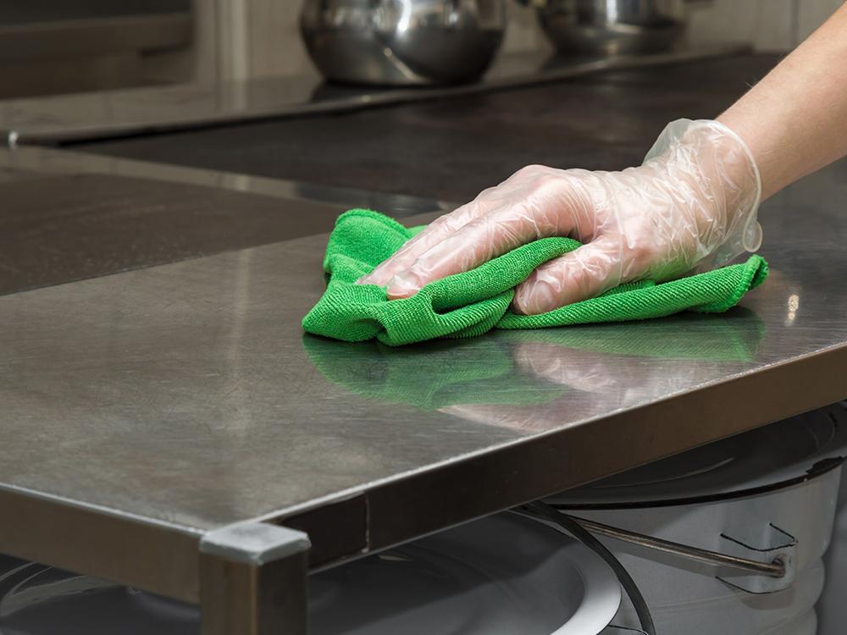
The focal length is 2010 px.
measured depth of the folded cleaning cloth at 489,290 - 94.6 cm
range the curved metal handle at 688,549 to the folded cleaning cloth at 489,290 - 15.9 cm
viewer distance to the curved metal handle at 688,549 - 96.8 cm
